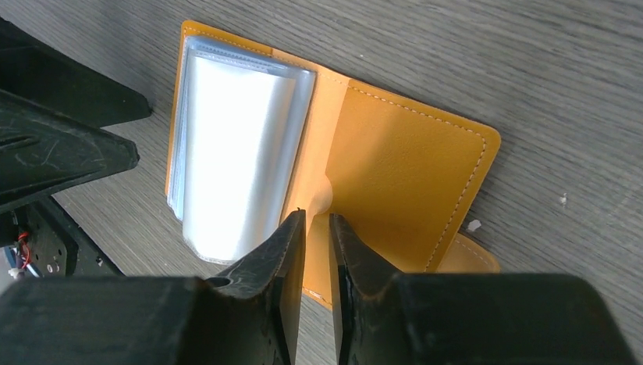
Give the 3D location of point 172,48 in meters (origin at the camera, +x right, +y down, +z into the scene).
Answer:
(-0.084, -0.075, 0.187)

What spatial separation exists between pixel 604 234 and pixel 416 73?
3.18 inches

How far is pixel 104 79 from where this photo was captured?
190mm

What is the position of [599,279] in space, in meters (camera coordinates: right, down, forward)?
(0.090, 0.031, 0.108)

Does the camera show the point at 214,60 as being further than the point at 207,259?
No

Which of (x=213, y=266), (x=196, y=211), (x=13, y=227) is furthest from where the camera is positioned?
(x=13, y=227)

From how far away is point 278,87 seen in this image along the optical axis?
13.7 centimetres

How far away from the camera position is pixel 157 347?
30 mm

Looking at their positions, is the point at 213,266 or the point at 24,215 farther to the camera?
the point at 24,215

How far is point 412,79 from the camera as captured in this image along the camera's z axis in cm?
12.6

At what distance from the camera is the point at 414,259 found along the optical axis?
134mm

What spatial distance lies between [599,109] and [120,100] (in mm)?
226

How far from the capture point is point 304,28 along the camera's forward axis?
14.4 cm

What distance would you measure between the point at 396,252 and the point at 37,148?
0.502ft

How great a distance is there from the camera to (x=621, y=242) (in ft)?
0.34

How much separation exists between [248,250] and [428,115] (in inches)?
4.07

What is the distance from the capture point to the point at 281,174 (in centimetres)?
15.3

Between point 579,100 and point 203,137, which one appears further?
point 203,137

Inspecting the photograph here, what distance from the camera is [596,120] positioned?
10.1 centimetres

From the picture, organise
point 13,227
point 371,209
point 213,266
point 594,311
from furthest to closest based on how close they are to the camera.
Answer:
1. point 13,227
2. point 213,266
3. point 371,209
4. point 594,311

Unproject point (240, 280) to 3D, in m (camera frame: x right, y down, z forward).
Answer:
(-0.018, 0.022, 0.075)

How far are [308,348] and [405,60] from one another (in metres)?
0.15

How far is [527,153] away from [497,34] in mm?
40
